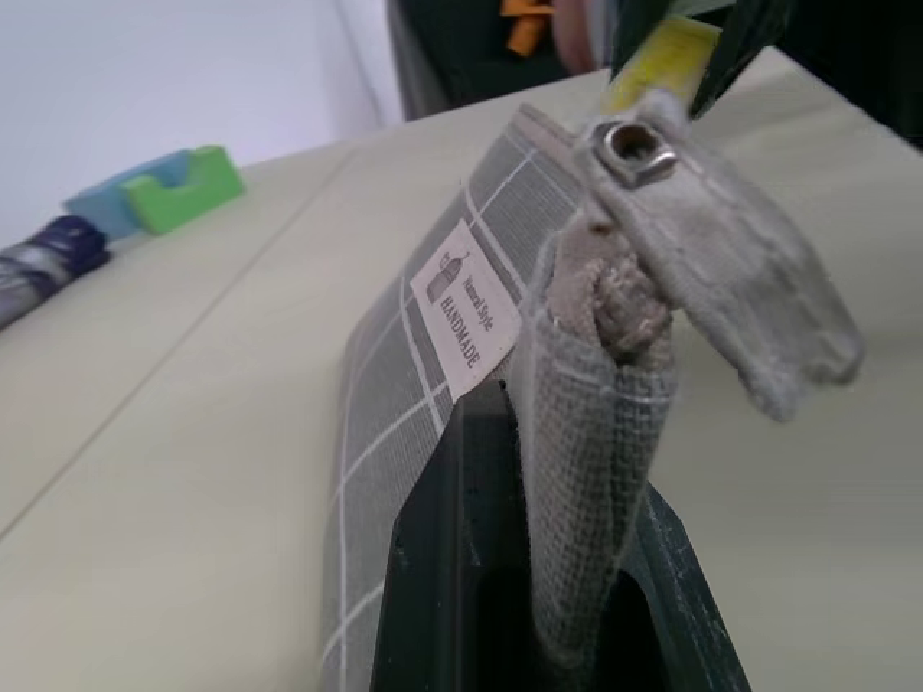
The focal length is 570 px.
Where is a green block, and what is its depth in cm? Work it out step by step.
Pixel: (162, 208)
Opposite edges: (135, 213), (232, 164)
Span in the image = √((232 − 135)² + (213 − 164)²) = 109 px
Actual span ≈ 11.0 cm
Depth = focal length × actual span / span in the image = 570 × 11.0 / 109 = 57.5 cm
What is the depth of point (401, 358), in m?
0.169
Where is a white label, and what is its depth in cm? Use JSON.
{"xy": [469, 313], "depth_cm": 14.5}
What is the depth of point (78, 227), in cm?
52.3
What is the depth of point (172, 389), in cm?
28.8
